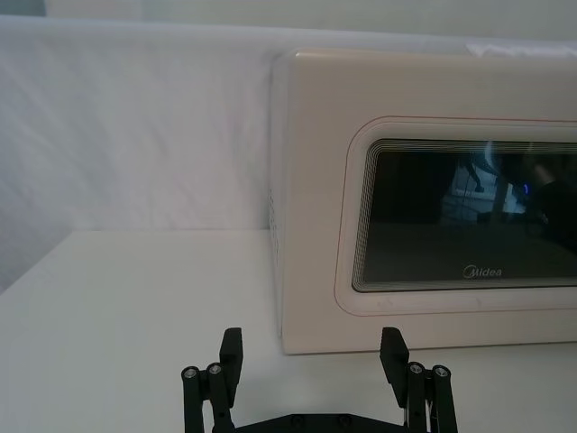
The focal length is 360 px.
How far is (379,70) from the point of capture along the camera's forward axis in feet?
0.72

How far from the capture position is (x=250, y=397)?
27.6 centimetres

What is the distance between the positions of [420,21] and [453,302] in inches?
19.54

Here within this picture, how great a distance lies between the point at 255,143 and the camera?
1.694 feet

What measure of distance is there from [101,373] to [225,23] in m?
0.49

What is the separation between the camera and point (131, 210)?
52.7cm

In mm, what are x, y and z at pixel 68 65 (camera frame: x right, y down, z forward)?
(-279, -189, 442)

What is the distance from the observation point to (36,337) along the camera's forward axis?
0.32m

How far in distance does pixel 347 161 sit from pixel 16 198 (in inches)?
19.39

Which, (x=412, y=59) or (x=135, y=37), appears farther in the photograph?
(x=135, y=37)

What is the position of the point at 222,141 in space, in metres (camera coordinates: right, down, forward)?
(-0.099, -0.107, 0.508)

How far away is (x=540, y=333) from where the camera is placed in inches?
12.80

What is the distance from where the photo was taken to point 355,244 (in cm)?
26.9

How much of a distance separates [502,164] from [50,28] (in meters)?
0.51

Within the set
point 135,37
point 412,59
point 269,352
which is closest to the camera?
point 412,59

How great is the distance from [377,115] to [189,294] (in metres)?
0.28

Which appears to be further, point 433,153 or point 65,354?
point 65,354

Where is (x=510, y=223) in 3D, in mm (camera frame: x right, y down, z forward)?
(174, 5, 282)

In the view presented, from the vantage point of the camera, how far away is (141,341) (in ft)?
1.07

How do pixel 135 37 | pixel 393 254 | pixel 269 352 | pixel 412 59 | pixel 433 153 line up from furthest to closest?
1. pixel 135 37
2. pixel 269 352
3. pixel 393 254
4. pixel 433 153
5. pixel 412 59

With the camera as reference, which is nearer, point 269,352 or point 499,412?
point 499,412

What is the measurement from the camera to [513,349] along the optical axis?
32.9cm

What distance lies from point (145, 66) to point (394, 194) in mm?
372
